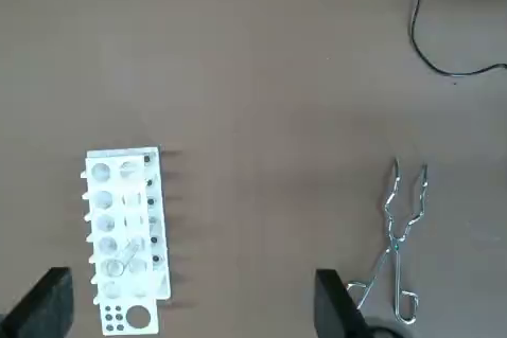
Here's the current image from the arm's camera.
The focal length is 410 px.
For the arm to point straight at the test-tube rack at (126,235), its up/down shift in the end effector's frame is 4 inches down.
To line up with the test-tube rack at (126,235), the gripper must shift left.
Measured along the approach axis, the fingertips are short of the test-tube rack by 13 inches.
